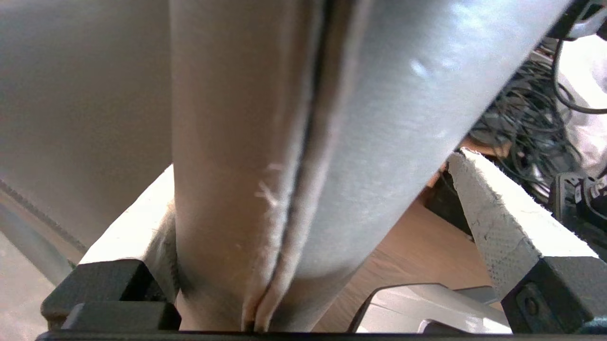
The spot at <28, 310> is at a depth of 0.609 meters.
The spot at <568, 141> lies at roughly 0.800 meters from the camera.
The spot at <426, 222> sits 1.012 meters from the camera.
